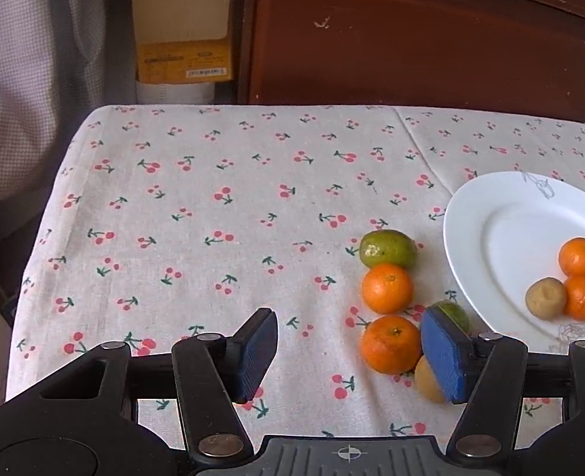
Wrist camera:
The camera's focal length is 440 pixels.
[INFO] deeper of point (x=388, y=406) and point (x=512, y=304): point (x=512, y=304)
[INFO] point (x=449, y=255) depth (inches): 10.4
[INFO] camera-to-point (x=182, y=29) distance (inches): 19.0
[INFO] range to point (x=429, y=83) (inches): 16.8
